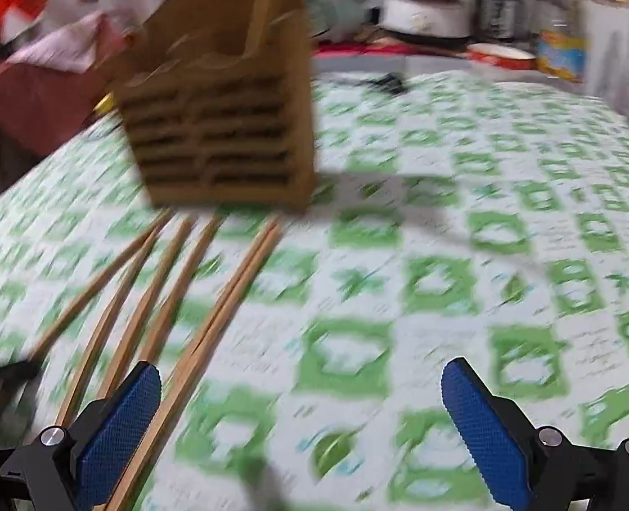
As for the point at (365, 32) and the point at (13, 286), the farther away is the point at (365, 32).
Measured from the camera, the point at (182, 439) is 13.3 cm away.
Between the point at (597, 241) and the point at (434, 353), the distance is 16.9 cm.
